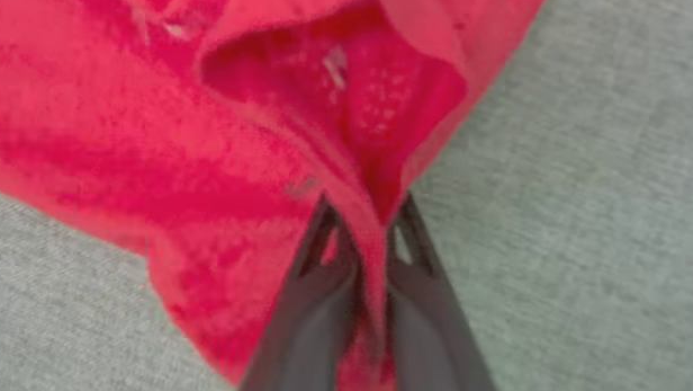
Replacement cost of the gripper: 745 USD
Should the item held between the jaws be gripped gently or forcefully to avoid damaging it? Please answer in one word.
Gently
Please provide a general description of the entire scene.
A pair of dark gripper fingers is pinching a piece of red cloth, which is bunched into a fold between them. The cloth has some pale marks and spreads out over a grey, textured surface.
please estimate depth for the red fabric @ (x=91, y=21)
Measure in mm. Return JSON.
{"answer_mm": 122}
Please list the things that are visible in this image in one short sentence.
The image shows a red cloth, a pair of dark gripper fingers and a grey textured surface.
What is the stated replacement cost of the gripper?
745 USD
